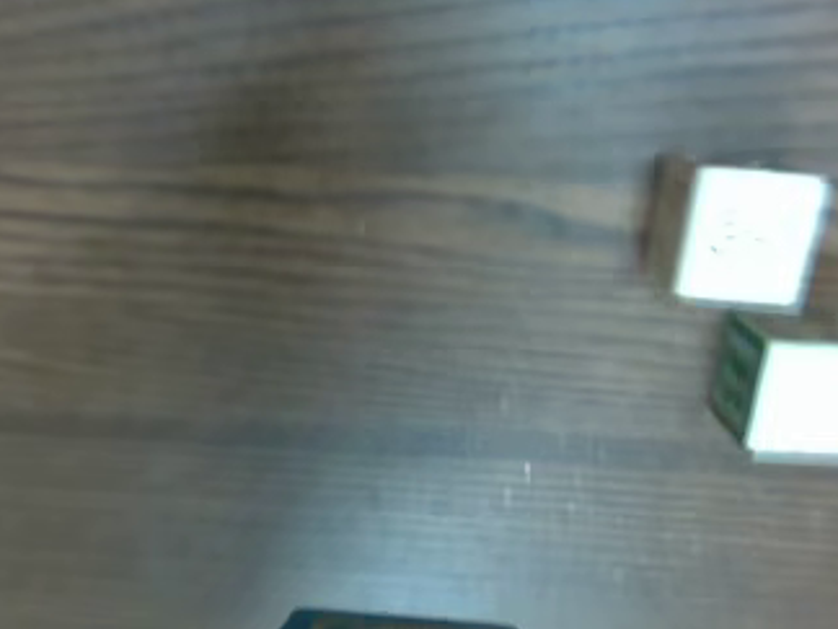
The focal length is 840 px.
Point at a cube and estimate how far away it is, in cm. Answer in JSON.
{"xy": [805, 389], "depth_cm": 20.8}
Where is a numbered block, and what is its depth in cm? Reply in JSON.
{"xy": [735, 216], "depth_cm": 19.3}
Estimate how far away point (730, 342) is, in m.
0.229
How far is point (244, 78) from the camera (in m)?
0.215
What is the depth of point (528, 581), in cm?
26.8
